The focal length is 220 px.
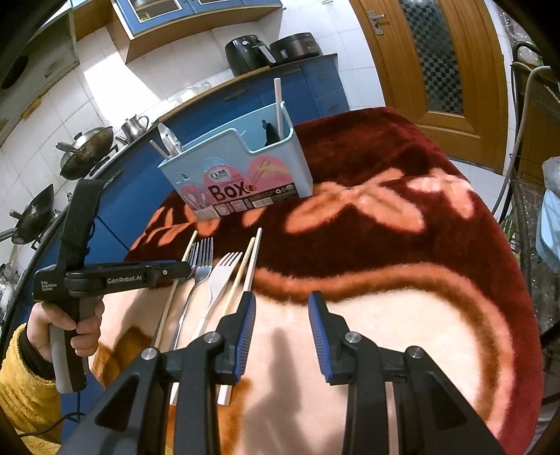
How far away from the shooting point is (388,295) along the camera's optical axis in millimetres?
133

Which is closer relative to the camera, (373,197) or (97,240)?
(373,197)

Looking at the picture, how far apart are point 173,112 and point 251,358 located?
2.675 ft

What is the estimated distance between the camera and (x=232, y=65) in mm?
945

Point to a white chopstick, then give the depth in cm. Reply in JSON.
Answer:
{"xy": [250, 270], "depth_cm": 19.5}

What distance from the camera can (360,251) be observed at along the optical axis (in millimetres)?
167

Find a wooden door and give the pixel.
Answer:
(438, 63)

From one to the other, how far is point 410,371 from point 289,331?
99mm

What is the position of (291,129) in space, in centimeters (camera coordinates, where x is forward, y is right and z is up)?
(22.8, 1.3, 13.4)

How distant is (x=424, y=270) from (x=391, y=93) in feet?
4.788

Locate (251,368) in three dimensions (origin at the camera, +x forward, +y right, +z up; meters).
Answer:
(0.135, -0.021, -0.090)

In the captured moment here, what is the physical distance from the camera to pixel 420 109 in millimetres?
947

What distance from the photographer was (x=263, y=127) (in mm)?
254

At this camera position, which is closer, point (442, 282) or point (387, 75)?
point (442, 282)

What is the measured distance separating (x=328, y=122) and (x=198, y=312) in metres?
0.451

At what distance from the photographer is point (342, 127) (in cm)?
36.7

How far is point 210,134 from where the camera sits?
270 millimetres

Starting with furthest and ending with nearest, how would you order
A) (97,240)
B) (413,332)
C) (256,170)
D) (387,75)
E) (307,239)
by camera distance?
(387,75)
(97,240)
(256,170)
(307,239)
(413,332)

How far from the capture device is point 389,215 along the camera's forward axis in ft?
0.591
